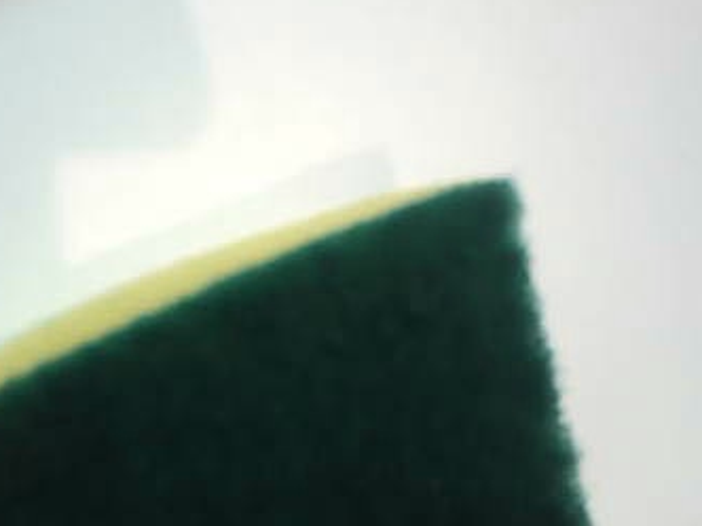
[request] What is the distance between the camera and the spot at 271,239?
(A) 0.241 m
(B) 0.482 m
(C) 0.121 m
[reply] C
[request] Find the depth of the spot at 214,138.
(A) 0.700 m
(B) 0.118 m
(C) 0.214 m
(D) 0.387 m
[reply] B
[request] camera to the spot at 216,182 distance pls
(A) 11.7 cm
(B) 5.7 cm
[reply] A
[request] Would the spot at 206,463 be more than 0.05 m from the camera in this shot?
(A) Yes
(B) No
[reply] A
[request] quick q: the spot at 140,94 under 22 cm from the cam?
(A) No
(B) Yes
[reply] B
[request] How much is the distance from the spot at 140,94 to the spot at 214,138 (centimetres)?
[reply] 1.0 cm
